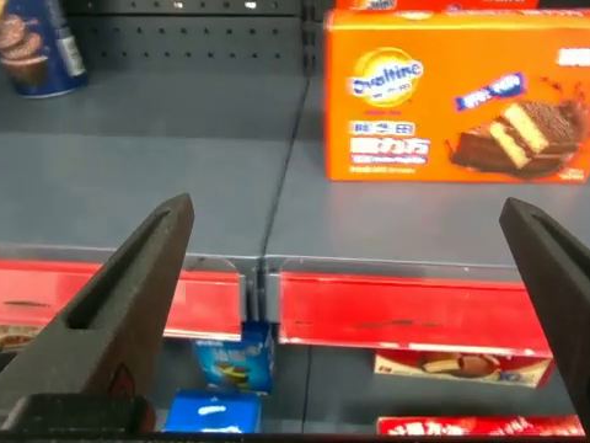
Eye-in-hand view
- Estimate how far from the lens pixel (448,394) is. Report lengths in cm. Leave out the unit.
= 57.9
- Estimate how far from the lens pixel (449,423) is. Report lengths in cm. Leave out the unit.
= 54.5
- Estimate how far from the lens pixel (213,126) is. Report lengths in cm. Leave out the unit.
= 35.4
